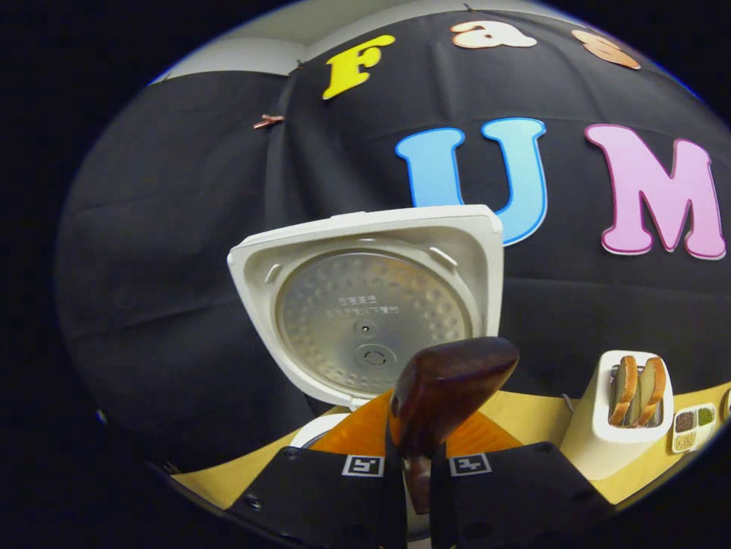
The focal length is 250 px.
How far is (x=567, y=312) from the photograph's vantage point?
346 millimetres

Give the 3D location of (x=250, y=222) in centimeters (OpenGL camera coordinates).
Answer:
(-36.5, 18.0, -68.3)

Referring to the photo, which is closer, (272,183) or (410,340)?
(410,340)

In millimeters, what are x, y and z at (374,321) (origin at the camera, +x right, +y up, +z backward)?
(7, -46, -210)

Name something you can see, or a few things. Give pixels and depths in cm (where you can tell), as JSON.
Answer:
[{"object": "wooden spoon", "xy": [444, 385], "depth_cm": 5.9}, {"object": "white toaster", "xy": [622, 422]}]

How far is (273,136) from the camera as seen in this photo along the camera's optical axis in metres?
0.635

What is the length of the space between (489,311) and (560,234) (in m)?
0.328

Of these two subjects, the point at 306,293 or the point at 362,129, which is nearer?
the point at 306,293

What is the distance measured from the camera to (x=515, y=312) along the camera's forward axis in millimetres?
416

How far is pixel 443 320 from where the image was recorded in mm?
193

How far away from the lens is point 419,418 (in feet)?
0.219

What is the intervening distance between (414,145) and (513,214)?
268 mm

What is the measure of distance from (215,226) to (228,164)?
0.752ft

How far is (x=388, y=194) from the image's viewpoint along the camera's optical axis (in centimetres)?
52.3

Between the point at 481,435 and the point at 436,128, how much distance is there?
22.10 inches

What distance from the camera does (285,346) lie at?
0.251 meters

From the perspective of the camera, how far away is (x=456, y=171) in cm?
42.8

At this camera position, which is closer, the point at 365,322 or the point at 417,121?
the point at 365,322
